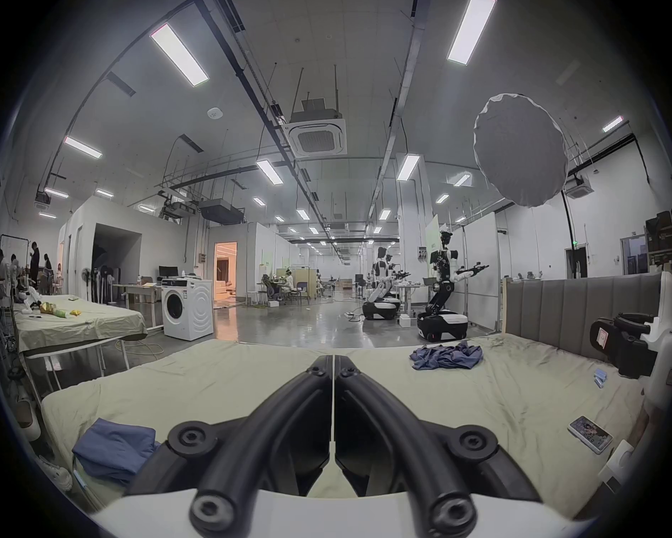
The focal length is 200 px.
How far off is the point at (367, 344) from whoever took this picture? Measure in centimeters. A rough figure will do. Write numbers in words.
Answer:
two hundred sixty-two centimetres
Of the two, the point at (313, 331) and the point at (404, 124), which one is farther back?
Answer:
the point at (404, 124)
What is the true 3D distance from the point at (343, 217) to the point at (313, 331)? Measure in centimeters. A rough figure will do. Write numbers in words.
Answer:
five hundred ninety-seven centimetres
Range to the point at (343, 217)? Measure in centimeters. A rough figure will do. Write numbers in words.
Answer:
eight hundred twenty-nine centimetres
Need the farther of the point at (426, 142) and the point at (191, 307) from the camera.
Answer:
the point at (426, 142)
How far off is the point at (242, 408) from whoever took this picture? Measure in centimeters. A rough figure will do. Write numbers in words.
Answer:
forty-five centimetres
